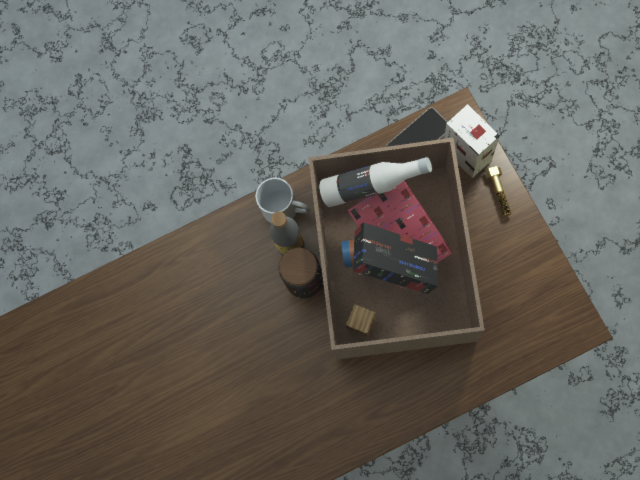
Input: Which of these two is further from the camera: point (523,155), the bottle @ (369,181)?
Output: point (523,155)
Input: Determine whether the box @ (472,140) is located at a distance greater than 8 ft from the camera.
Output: no
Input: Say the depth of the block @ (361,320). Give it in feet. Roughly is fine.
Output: 6 ft
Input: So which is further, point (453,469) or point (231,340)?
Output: point (453,469)
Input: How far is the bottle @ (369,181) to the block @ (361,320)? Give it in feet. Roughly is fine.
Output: 1 ft
